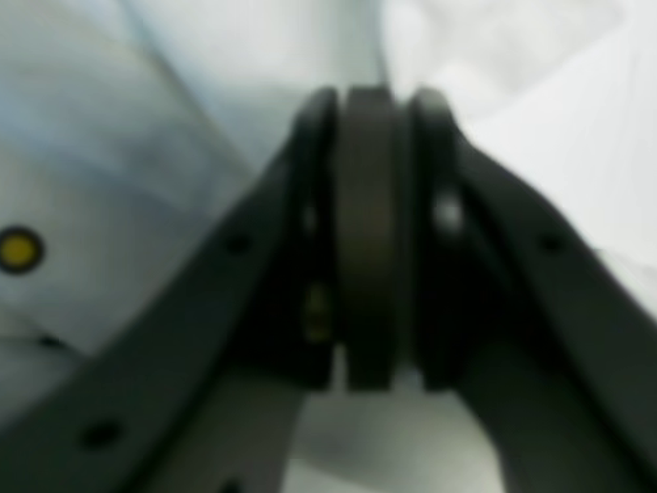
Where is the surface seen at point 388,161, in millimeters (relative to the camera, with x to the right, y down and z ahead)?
(8, -11, 94)

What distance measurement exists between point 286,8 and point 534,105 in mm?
61

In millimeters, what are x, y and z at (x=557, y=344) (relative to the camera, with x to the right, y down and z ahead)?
(22, 9, 69)

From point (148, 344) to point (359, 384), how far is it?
36 millimetres

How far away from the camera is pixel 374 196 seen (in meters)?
0.09

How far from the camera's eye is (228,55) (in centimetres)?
15.2

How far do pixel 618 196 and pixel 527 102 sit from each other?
0.03 m

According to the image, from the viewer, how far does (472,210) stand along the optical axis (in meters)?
0.09

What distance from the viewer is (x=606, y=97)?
163 mm

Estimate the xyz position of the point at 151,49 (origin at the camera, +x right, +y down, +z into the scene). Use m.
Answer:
(-0.038, -0.043, 0.156)

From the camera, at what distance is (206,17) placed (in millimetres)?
152

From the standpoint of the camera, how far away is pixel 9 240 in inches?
6.84

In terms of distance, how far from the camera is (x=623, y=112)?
0.538ft

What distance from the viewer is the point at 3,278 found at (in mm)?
177

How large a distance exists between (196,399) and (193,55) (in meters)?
0.10

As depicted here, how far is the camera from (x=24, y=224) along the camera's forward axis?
0.566 ft

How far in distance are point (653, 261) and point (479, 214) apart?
0.11 meters

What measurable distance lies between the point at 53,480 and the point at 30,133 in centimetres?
12.4
